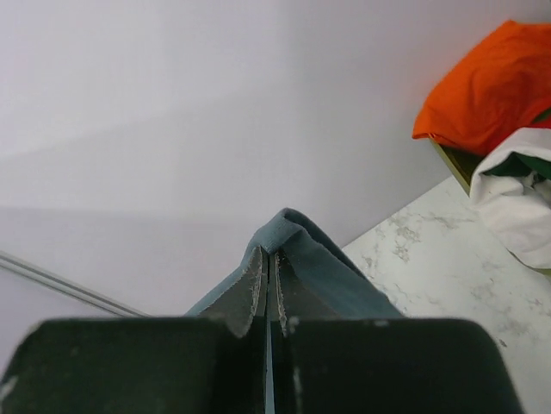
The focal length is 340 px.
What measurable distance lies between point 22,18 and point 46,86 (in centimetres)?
10.6

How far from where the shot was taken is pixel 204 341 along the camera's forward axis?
33 millimetres

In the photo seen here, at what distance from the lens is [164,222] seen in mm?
794

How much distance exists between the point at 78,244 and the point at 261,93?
60.7 cm

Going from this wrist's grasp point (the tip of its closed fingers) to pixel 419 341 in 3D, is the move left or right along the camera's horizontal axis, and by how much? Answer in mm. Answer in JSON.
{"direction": "right", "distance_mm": 16}

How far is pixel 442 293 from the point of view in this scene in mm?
576

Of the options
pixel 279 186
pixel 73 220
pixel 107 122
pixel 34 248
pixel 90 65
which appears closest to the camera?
pixel 90 65

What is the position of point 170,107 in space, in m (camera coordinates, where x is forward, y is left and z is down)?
(0.610, 0.189, -0.182)

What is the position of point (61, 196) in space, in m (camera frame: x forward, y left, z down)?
(0.745, 0.475, -0.026)

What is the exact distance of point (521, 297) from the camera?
0.48 m

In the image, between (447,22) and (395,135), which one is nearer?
(447,22)

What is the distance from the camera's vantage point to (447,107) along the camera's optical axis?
528mm

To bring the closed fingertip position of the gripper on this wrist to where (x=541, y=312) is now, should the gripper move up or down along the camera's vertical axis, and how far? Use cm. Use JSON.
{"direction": "down", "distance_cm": 12.2}

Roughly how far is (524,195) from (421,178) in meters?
0.34

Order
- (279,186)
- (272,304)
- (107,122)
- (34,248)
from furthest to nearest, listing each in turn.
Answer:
(34,248), (279,186), (107,122), (272,304)

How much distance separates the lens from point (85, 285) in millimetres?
951

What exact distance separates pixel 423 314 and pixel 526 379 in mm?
170

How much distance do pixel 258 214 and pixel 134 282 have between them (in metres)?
0.44

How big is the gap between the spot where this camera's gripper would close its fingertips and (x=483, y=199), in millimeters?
350

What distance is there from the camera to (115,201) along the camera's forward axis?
2.472 feet

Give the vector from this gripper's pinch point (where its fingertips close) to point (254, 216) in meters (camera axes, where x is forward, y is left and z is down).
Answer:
(0.635, 0.043, 0.000)

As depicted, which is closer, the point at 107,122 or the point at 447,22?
the point at 447,22

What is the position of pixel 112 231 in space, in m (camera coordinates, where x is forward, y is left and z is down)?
(0.813, 0.392, 0.058)

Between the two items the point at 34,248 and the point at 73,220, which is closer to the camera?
the point at 73,220

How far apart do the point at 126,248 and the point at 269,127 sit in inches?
19.54

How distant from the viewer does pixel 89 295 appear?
963 millimetres

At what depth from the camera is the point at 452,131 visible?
526mm
